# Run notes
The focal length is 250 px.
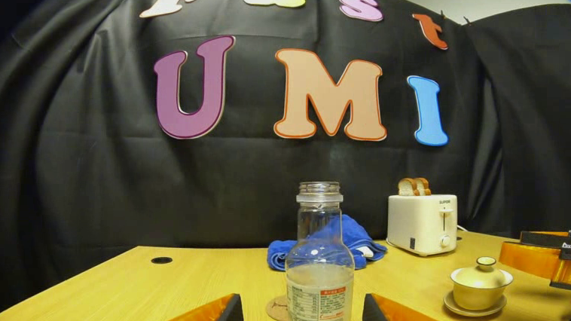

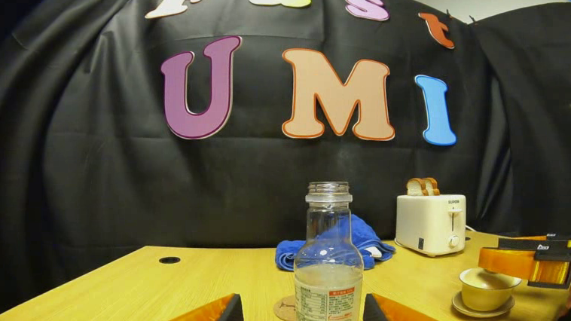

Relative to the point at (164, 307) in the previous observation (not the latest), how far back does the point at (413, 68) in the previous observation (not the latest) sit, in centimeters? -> 47.3 cm
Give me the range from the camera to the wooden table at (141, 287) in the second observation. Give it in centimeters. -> 29.2 cm
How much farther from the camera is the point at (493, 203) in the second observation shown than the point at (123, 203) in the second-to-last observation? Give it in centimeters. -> 12.5 cm
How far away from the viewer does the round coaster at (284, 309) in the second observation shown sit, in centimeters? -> 25.7 cm
